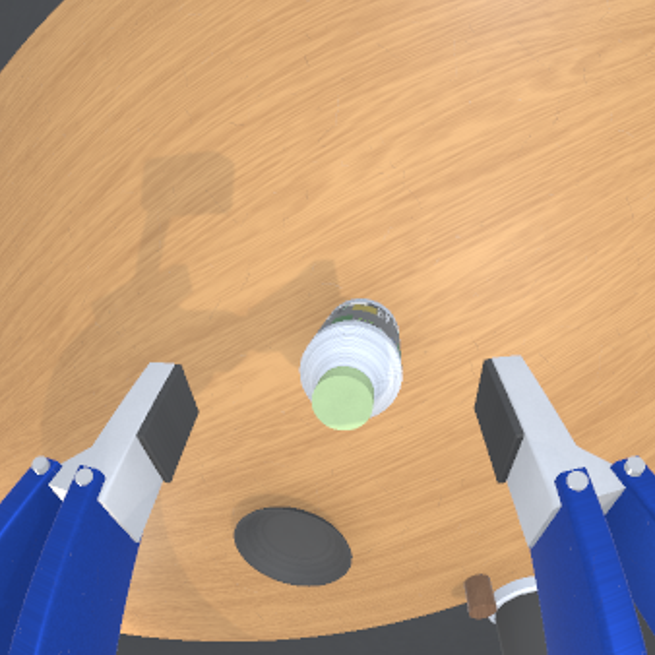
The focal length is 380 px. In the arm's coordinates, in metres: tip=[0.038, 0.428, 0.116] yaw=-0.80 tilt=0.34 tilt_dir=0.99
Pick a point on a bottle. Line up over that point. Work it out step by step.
Bottle: at (351, 365)
Spot straight below the gripper: (369, 288)
Gap right in the picture ≈ -0.003 m
Gap up in the picture ≈ -0.023 m
Picture right, in the arm's axes = (cos(yaw), sin(yaw)) = (cos(-0.80), sin(-0.80)) = (0.697, -0.717)
Picture up, in the arm's axes = (-sin(yaw), cos(yaw)) = (0.717, 0.697)
Move = gap right * picture right + gap up * picture up = -0.003 * (0.697, -0.717) + (-0.023) * (0.717, 0.697) = (-0.019, -0.014) m
Goal = tip + move = (0.038, 0.428) + (-0.019, -0.014) = (0.019, 0.414) m
Length of the move = sqrt((-0.019)^2 + (-0.014)^2) = 0.024 m
Already lined up (within 0.02 m)? 0.024 >= 0.02, so no
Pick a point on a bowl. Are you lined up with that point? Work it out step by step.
Bowl: at (293, 547)
Spot straight below the gripper: (369, 288)
Gap right in the picture ≈ -0.085 m
Gap up in the picture ≈ -0.277 m
Picture right, in the arm's axes = (cos(yaw), sin(yaw)) = (cos(-0.80), sin(-0.80)) = (0.697, -0.717)
Picture up, in the arm's axes = (-sin(yaw), cos(yaw)) = (0.717, 0.697)
Move = gap right * picture right + gap up * picture up = -0.085 * (0.697, -0.717) + (-0.277) * (0.717, 0.697) = (-0.258, -0.132) m
Goal = tip + move = (0.038, 0.428) + (-0.258, -0.132) = (-0.220, 0.296) m
Length of the move = sqrt((-0.258)^2 + (-0.132)^2) = 0.290 m
Lined up (within 0.02 m)? 0.290 >= 0.02, so no
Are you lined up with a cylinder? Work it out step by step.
Cylinder: at (479, 595)
Spot straight below the gripper: (369, 288)
Gap right in the picture ≈ 0.113 m
Gap up in the picture ≈ -0.329 m
Picture right, in the arm's axes = (cos(yaw), sin(yaw)) = (cos(-0.80), sin(-0.80)) = (0.697, -0.717)
Picture up, in the arm's axes = (-sin(yaw), cos(yaw)) = (0.717, 0.697)
Move = gap right * picture right + gap up * picture up = 0.113 * (0.697, -0.717) + (-0.329) * (0.717, 0.697) = (-0.157, -0.310) m
Goal = tip + move = (0.038, 0.428) + (-0.157, -0.310) = (-0.119, 0.118) m
Length of the move = sqrt((-0.157)^2 + (-0.310)^2) = 0.347 m
Lined up (within 0.02 m)? 0.347 >= 0.02, so no
